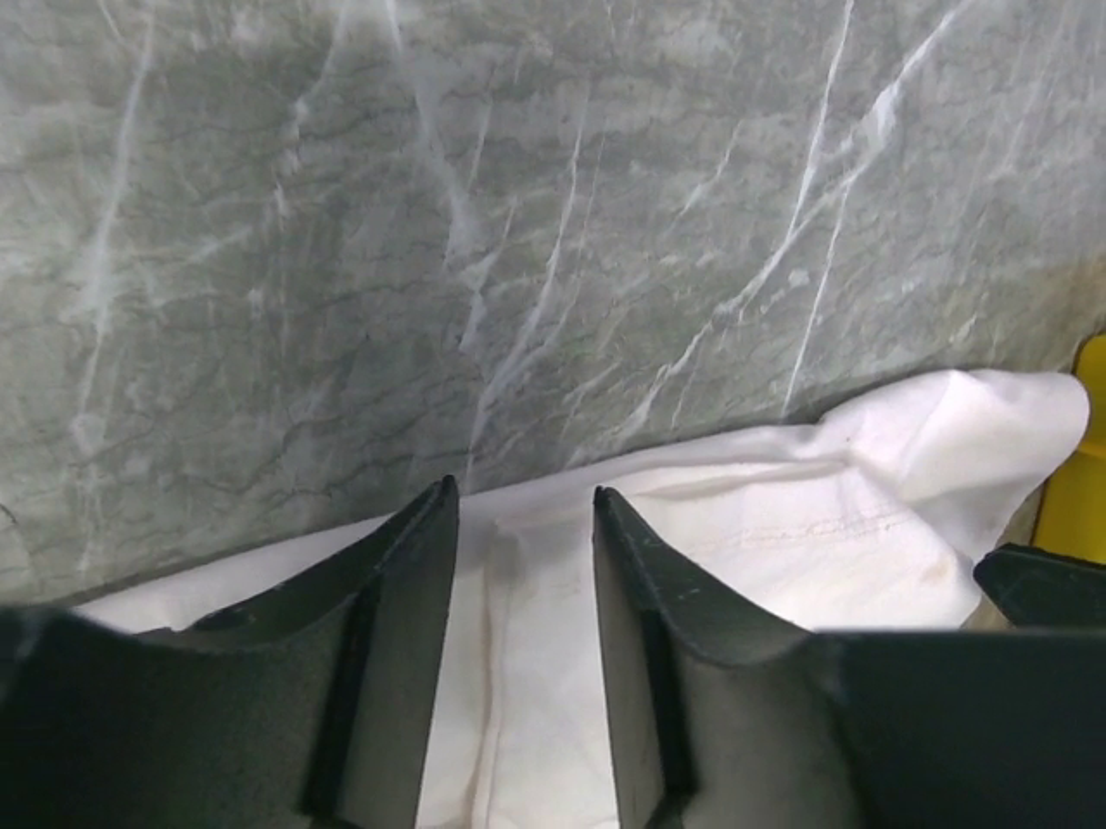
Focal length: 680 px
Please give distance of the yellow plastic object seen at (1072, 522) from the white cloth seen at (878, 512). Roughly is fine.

203 mm.

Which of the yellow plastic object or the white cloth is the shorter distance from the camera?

The white cloth.

